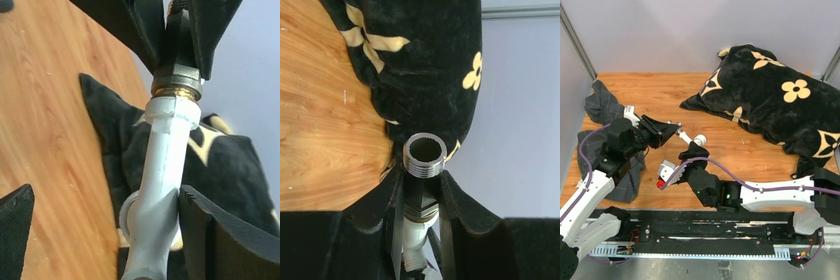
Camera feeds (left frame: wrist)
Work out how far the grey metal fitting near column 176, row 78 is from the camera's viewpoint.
0.156 m
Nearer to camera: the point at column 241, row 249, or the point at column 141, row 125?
the point at column 241, row 249
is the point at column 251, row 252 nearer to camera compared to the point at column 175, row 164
yes
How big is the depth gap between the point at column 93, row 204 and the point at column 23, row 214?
0.345 m
